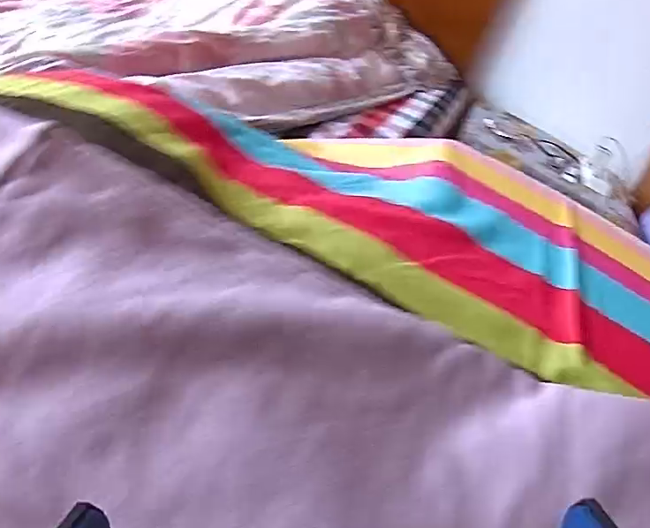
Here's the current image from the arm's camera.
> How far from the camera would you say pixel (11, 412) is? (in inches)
~5.9 in.
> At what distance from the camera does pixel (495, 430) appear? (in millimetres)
~216 mm.
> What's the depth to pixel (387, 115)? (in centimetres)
~107.6 cm.
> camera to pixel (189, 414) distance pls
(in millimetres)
~170 mm.
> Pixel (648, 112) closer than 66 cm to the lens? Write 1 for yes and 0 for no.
0
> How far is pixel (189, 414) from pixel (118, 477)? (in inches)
~1.3 in.
